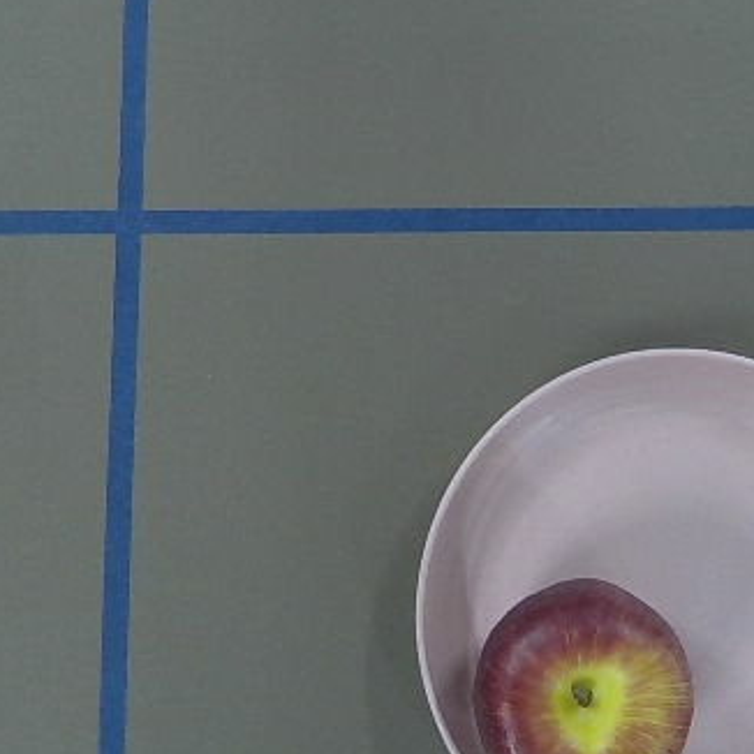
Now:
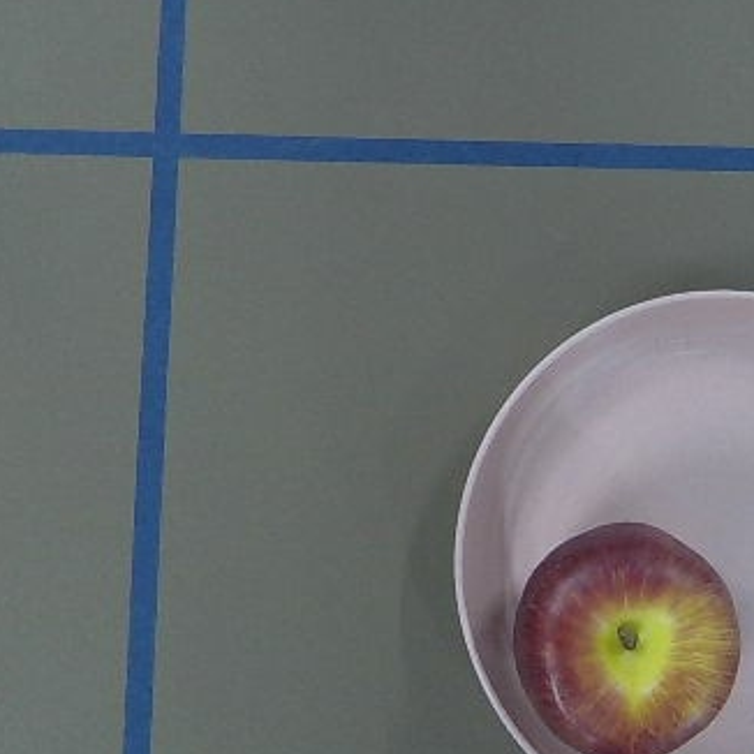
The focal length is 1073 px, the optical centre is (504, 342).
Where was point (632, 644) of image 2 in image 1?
[586, 701]
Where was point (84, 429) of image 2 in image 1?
[53, 501]
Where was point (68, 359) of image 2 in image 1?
[36, 434]
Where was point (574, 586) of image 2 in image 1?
[528, 646]
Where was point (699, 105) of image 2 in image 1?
[644, 167]
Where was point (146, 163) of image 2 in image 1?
[109, 240]
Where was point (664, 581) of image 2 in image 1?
[616, 638]
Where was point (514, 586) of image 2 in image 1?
[475, 643]
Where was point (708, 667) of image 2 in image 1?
[661, 721]
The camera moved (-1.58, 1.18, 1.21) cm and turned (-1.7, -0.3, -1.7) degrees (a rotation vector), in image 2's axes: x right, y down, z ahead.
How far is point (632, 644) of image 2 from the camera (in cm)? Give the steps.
Same point in image 1: (586, 701)
Lens distortion: small
Without the rotation = (586, 701) rotated by (1.7, 0.3, 1.7) degrees = (581, 668)
Parallax in x = 581 - 632 = -51 px
Pixels from centre = 581 - 504 = 77 px
Depth = (focal length × move right - pixels from centre × move ahead) / parallax = (1073 × (-1.58) - 77 × 1.21) / (-51) = (-1695.34 - 93.17) / (-51) = -1788.51 / (-51) = 35.1 cm
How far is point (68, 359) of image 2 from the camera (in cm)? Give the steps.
Same point in image 1: (36, 434)
Lens distortion: small
Without the rotation = (36, 434) rotated by (1.7, 0.3, 1.7) degrees = (42, 388)
Parallax in y = 388 - 359 = 29 px
Pixels from centre = 388 - 342 = 46 px
Depth = (focal length × move down - pixels from centre × move ahead) / parallax = (1073 × 1.18 - 46 × 1.21) / 29 = (1266.14 - 55.66) / 29 = 1210.48 / 29 = 41.7 cm
